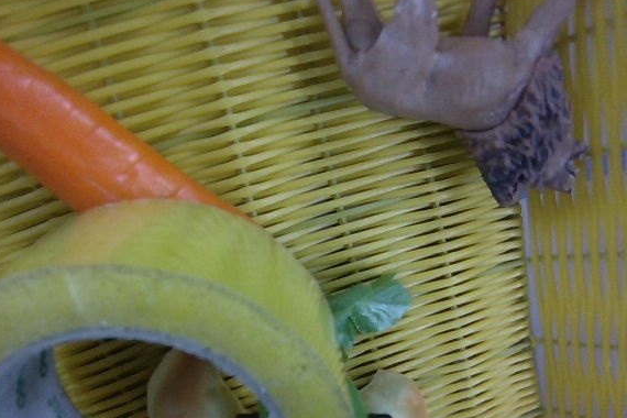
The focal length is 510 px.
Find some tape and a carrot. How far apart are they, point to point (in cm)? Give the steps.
Tape: at (175, 261), depth ≈ 11.3 cm
Carrot: at (44, 129), depth ≈ 14.4 cm
Gap across the image ≈ 5.7 cm
Depth gap = 14.4 - 11.3 = 3.1 cm
Straight-line distance = √(gap across the image² + depth gap²) = √(5.7² + 3.1²) = 6.5 cm
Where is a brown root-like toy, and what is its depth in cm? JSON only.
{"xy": [441, 62], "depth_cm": 16.2}
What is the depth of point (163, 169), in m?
0.158
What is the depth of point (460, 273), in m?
0.225
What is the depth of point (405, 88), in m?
0.166
